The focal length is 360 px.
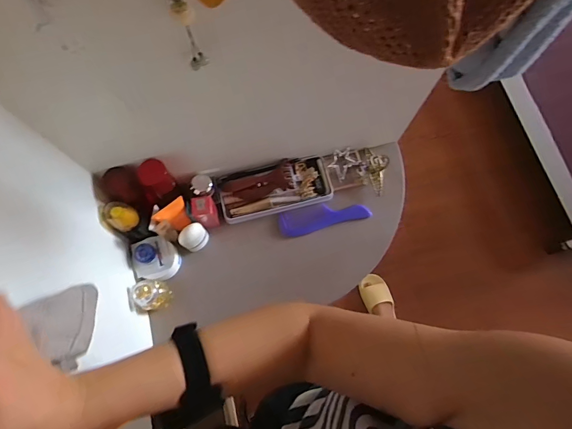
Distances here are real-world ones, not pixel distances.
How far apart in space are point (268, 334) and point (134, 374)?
0.122 m

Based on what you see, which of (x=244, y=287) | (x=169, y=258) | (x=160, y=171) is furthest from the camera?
(x=244, y=287)

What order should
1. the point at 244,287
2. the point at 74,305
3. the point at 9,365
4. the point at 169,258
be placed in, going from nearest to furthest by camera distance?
the point at 9,365 → the point at 74,305 → the point at 169,258 → the point at 244,287

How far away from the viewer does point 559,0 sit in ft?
0.903

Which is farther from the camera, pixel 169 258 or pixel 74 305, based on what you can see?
pixel 169 258

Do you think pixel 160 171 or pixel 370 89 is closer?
pixel 160 171

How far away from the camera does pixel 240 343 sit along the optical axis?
350mm

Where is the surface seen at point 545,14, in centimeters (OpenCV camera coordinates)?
(20.5, -15.8, 28.7)

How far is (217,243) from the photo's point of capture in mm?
733

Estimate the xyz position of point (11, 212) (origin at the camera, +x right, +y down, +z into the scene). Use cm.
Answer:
(-28.4, -0.2, 37.8)

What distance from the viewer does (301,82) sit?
748mm

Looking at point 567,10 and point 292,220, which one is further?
point 292,220

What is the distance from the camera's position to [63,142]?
1.888 ft

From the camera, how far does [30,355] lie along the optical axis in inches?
10.92

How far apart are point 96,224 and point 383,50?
513mm

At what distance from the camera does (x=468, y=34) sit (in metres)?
0.228

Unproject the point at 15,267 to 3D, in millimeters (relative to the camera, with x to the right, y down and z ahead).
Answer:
(-279, 55, 377)

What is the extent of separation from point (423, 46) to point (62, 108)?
547 mm

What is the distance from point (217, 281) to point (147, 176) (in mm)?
256

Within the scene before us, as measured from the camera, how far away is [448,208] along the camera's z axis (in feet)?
6.352

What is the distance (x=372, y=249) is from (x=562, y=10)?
519mm

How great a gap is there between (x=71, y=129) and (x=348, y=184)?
1.695 ft

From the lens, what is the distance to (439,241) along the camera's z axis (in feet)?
6.780
